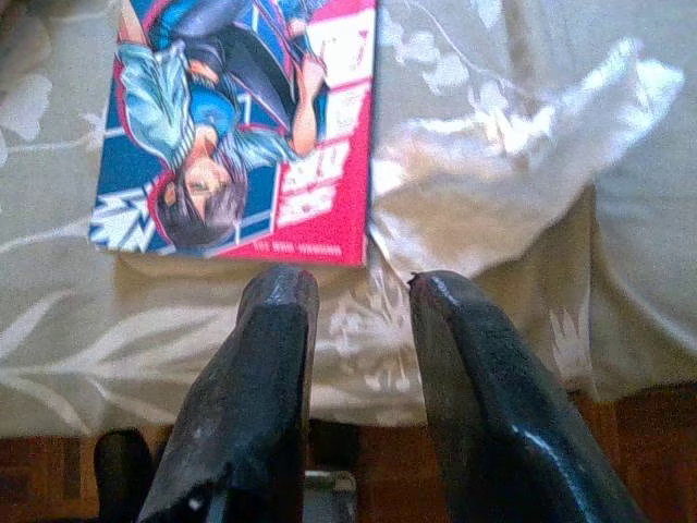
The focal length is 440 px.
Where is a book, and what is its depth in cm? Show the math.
Location: (235, 157)
Opposite edges: (106, 121), (369, 133)
Apparent size = √((369 − 106)² + (133 − 121)²) = 263 px
True size ≈ 15.8 cm
Distance from the camera = focal length × true size / apparent size = 440 × 15.8 / 263 = 26.4 cm
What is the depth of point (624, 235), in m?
0.271
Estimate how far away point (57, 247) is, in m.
0.269
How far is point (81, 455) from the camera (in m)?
0.721
